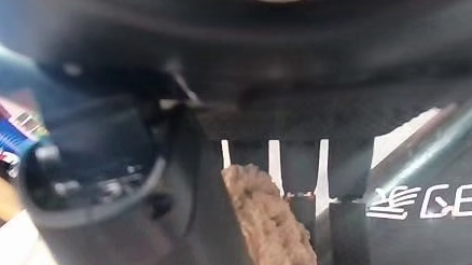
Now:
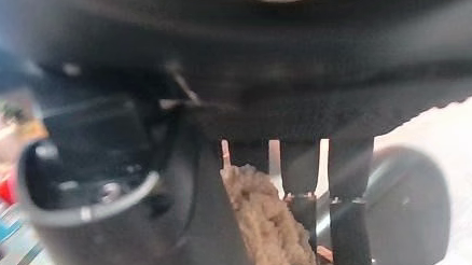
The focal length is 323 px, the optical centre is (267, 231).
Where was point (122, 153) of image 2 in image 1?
on the gripper
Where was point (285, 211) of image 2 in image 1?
moved
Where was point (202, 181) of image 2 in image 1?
on the gripper
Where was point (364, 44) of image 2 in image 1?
on the gripper
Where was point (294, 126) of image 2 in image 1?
on the gripper
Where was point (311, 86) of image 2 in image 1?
on the gripper
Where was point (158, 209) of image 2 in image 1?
on the gripper
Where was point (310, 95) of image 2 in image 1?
on the gripper
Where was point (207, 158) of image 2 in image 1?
on the gripper
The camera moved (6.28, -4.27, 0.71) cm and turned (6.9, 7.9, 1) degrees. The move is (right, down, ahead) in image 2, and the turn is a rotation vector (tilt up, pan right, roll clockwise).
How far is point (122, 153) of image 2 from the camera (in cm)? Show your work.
In image 1: it moves with the camera, so can't triangulate
Depth by eye ≈ 5.4 cm
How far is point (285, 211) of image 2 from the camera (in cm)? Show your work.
In image 1: it moved, so can't triangulate
Depth by eye ≈ 10.2 cm
